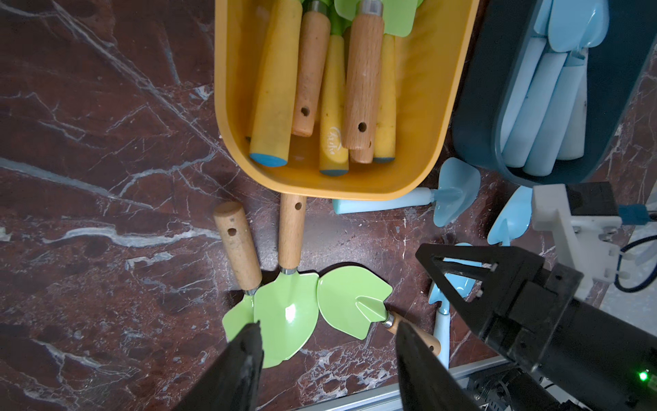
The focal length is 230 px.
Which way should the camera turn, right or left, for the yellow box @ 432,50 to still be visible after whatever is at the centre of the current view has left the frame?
right

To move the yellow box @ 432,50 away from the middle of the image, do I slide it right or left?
right

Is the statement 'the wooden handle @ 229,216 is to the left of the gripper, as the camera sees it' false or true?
true

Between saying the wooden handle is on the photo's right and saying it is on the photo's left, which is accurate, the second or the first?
the second

